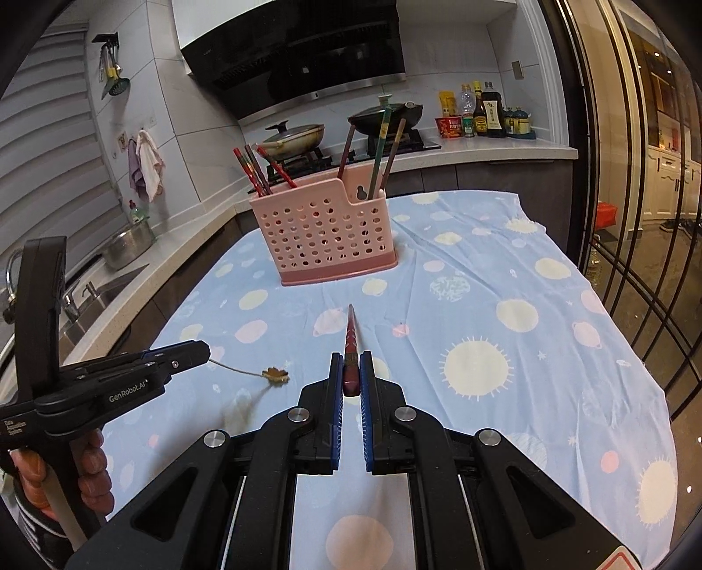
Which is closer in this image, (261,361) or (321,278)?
(261,361)

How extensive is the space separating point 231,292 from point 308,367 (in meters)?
0.26

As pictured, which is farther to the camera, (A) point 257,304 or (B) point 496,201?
(B) point 496,201

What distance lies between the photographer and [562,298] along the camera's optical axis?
25.6 cm

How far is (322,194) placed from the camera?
0.33 meters

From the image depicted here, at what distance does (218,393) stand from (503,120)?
135.5 cm

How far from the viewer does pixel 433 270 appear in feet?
1.19

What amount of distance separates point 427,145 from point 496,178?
290 millimetres

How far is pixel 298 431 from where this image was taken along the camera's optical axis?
7.0 cm

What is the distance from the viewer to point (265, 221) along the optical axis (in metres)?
0.36

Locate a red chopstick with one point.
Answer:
[351, 346]

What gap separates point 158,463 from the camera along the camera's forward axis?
197mm

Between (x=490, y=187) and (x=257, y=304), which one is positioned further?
(x=490, y=187)

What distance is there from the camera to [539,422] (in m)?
0.16

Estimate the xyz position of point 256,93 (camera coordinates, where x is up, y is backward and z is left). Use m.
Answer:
(0.999, -1.013, 0.476)

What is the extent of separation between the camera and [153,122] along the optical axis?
0.69 meters

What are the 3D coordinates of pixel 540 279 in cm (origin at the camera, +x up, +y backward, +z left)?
(1.9, -29.1, -24.3)

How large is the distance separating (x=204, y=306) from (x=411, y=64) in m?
1.42
